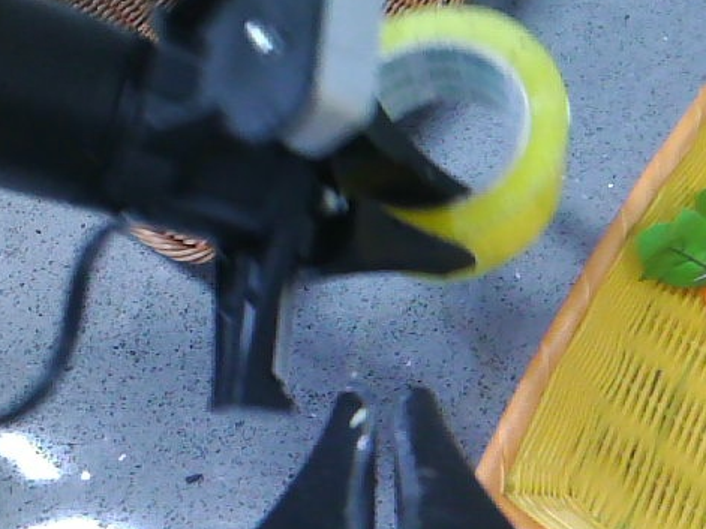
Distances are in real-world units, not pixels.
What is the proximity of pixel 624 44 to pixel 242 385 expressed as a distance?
428 millimetres

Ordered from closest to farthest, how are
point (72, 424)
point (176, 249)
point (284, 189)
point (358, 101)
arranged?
point (358, 101) < point (284, 189) < point (176, 249) < point (72, 424)

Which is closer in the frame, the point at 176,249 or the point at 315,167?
the point at 315,167

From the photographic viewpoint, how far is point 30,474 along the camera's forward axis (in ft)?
1.330

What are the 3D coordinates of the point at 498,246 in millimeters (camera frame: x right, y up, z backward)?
(56, 7, -280)

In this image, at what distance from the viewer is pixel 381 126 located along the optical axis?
0.804ft

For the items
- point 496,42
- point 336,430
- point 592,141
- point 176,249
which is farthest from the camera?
point 592,141

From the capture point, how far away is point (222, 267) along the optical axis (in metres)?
0.245

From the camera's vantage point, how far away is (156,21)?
0.676 feet

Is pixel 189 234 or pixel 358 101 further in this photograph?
pixel 189 234

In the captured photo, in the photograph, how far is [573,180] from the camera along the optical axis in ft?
1.544

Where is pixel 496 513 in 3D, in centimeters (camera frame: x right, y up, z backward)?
(1.5, -2.6, -7.9)

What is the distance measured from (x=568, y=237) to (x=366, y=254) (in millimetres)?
250

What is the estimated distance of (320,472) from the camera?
8.8 cm

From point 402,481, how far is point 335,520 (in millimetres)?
12

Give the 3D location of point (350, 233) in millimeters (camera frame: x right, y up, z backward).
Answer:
(-1, 10, -232)

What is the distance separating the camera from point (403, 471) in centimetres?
8.8

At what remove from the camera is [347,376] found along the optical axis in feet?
1.373

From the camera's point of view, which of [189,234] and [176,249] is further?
[176,249]

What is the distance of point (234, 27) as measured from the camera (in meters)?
0.172

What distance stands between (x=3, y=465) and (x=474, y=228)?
0.975 feet

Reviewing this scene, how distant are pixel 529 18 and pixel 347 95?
16.82 inches

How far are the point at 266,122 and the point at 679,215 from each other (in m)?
0.285
